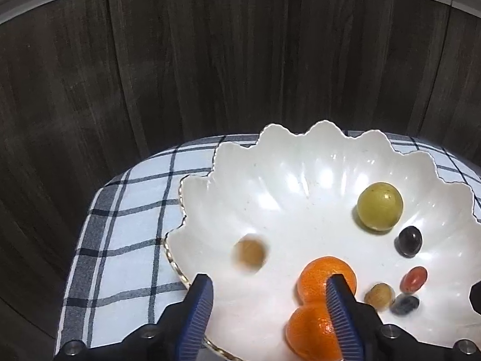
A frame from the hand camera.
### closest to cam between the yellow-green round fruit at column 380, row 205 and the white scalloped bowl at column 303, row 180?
yellow-green round fruit

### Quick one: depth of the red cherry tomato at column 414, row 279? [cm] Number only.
20.5

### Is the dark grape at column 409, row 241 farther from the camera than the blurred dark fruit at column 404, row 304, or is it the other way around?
dark grape

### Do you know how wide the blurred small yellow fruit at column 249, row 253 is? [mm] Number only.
30

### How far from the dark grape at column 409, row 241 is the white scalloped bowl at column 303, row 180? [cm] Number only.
12.8

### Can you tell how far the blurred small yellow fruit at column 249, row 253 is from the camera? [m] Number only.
0.235

